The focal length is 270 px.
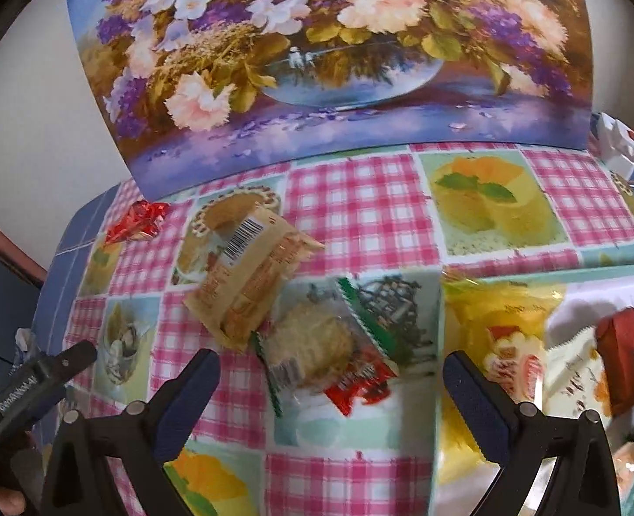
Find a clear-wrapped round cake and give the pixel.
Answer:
(309,349)

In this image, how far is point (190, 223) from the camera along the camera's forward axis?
0.273 meters

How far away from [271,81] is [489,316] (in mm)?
254

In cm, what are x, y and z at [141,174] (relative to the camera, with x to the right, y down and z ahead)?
(-24.0, -11.6, 29.8)

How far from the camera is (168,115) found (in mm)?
239

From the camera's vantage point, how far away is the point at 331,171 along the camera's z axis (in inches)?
9.75

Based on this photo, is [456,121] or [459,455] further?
[456,121]

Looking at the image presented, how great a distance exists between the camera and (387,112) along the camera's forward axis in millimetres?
220

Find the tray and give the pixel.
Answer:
(622, 270)

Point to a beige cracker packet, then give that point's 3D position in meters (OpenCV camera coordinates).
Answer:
(248,279), at (-0.044, 0.013, 0.170)

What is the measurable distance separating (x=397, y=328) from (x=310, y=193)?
0.466 feet

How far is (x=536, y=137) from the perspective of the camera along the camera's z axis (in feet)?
0.634

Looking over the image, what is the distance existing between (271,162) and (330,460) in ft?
0.901

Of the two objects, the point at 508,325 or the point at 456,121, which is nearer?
the point at 508,325

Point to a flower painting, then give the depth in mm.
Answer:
[325,55], 190 mm

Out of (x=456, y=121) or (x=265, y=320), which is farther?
(x=456, y=121)

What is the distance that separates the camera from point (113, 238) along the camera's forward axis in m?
0.237

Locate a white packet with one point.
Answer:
[574,375]

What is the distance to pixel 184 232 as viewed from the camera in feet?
0.879

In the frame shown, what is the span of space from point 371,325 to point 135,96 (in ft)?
1.131

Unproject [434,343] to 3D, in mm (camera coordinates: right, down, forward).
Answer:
(72, 52, 148)

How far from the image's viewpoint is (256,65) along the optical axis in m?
0.201

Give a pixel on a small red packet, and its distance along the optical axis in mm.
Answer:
(360, 384), 135 mm
